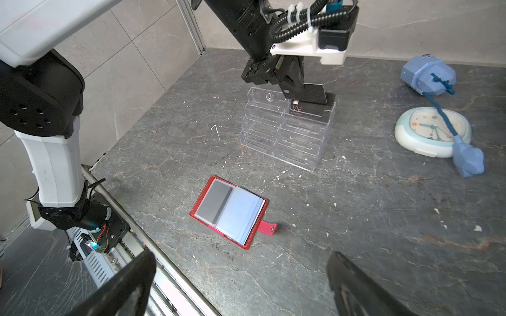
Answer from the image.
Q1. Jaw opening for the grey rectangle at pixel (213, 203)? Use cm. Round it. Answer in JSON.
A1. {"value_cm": 5}

